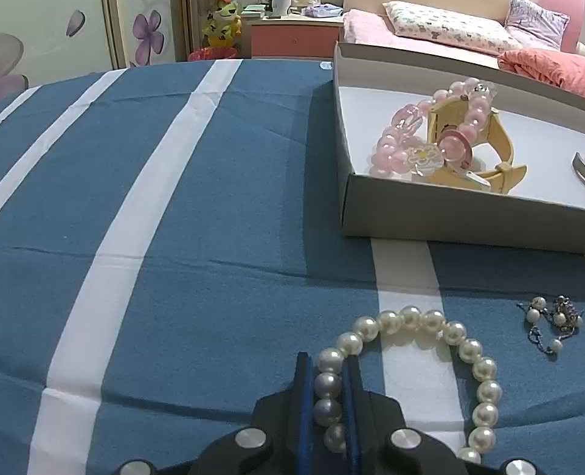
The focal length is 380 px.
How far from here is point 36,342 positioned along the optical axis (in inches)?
5.13

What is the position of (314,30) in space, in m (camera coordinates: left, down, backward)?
(-0.083, -1.021, -1.639)

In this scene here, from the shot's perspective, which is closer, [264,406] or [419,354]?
[264,406]

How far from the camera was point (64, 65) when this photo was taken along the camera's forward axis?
3.077 ft

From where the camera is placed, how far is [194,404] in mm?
116

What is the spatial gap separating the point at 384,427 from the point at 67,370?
12.0 centimetres

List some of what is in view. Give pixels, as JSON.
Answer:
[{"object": "glossy round white pearl bracelet", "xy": [475, 367]}]

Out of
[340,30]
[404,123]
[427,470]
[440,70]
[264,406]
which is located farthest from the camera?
[340,30]

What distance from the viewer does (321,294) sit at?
0.149 m

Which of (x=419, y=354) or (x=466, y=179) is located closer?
(x=419, y=354)

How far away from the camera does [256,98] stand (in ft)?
0.922

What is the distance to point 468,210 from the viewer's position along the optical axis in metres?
0.152

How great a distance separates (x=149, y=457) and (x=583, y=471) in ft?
0.527

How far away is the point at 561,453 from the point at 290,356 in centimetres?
11.3

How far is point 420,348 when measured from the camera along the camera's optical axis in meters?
0.131

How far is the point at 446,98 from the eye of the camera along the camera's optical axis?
213 millimetres

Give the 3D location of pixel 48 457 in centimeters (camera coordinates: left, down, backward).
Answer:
(9.2, 7.5, -9.7)

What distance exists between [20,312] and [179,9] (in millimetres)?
2150
